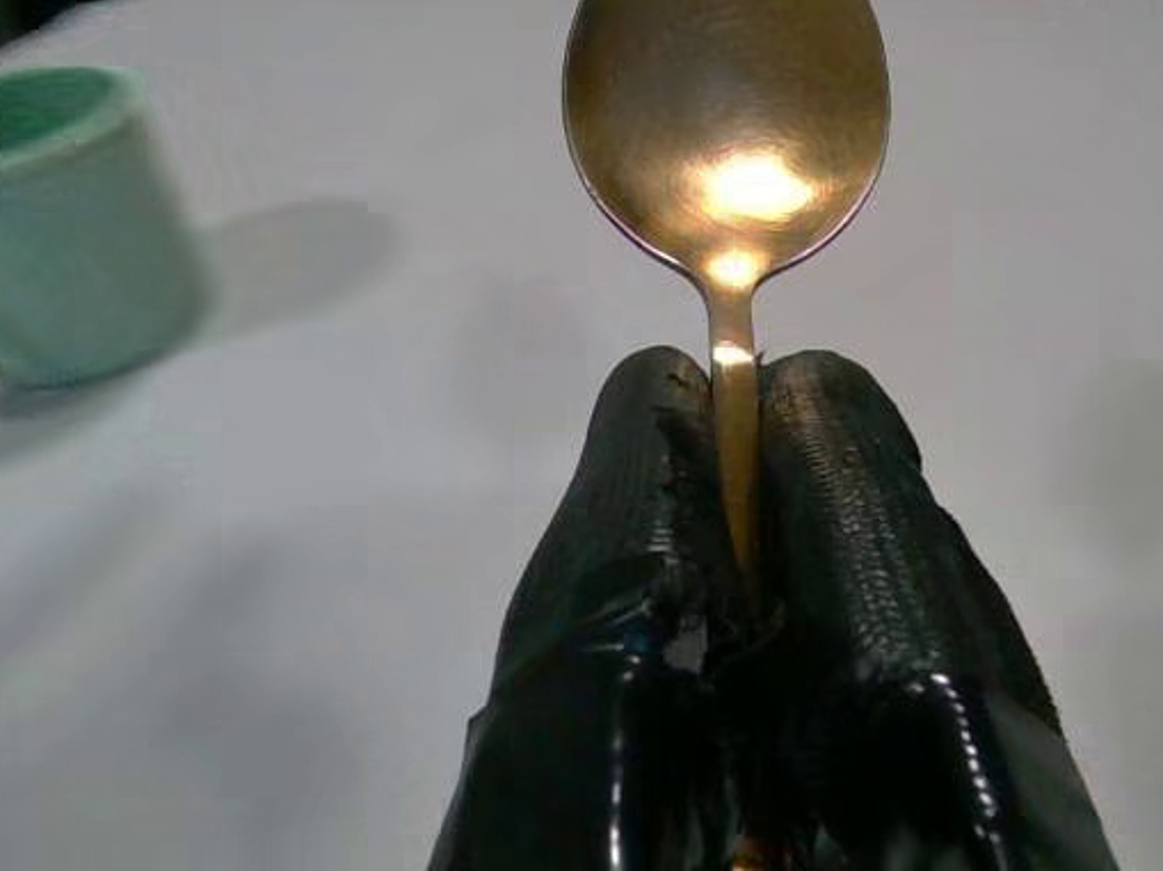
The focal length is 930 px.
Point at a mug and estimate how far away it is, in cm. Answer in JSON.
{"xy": [33, 220], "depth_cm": 25.9}
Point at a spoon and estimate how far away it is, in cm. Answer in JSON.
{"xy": [727, 83], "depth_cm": 12.1}
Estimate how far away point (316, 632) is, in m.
0.219
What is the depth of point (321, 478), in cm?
25.7
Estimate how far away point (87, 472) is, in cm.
26.5
